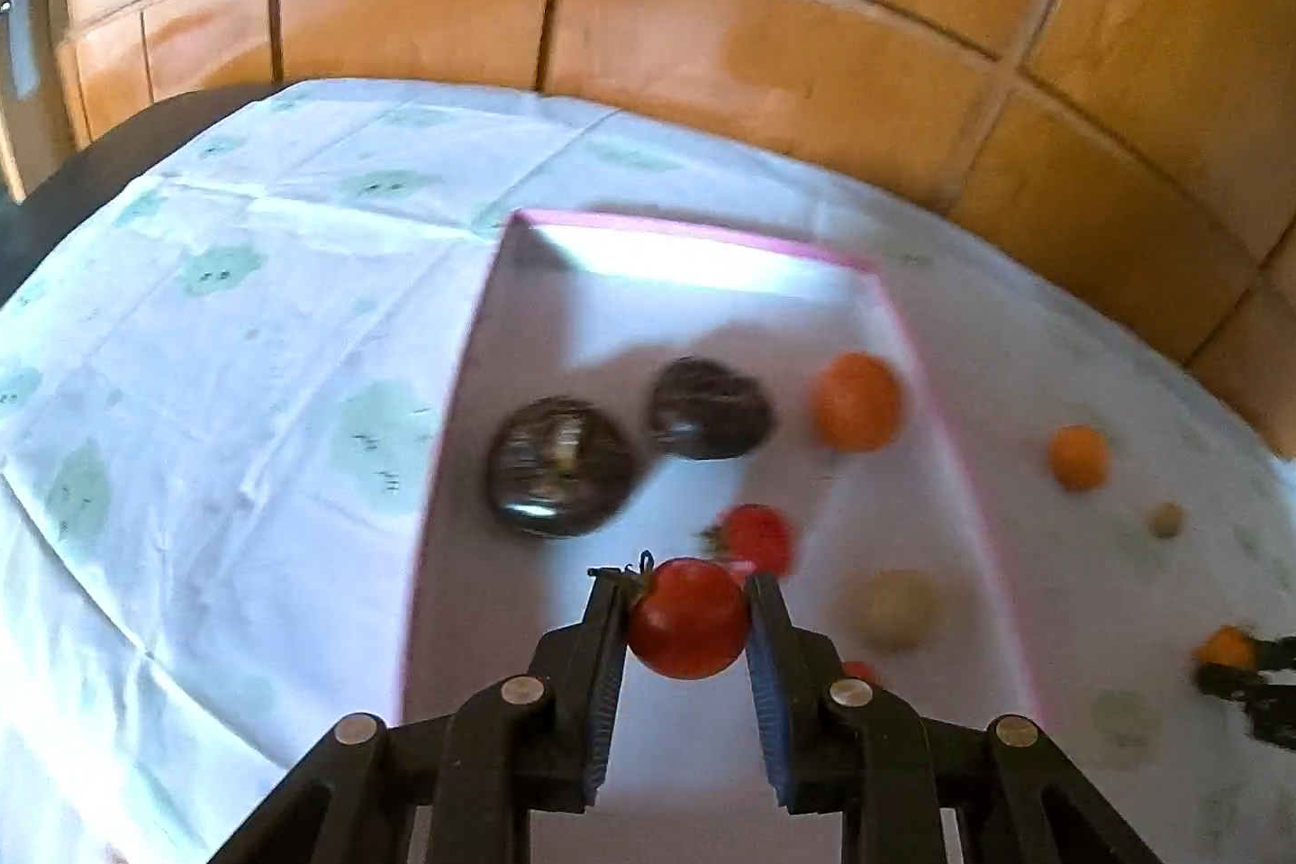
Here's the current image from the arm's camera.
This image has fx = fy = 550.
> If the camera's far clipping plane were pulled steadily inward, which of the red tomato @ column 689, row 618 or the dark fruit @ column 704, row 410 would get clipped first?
the dark fruit
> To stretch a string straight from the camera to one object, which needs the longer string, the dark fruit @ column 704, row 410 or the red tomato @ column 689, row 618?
the dark fruit
